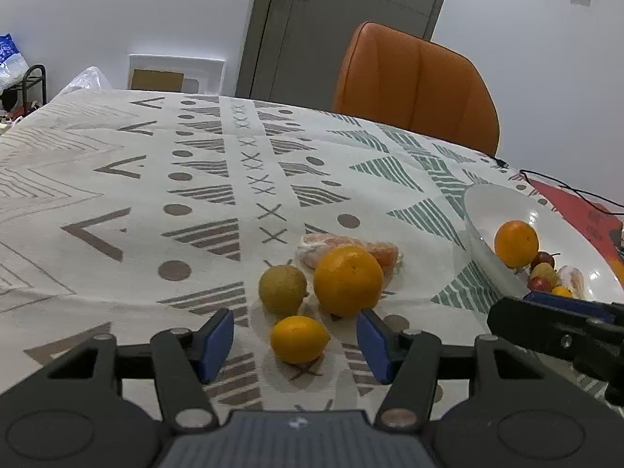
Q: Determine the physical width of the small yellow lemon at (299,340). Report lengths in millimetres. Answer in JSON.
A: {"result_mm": 26}
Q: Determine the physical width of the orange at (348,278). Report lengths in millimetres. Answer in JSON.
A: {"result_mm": 38}
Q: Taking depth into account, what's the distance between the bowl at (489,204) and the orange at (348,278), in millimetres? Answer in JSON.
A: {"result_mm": 212}
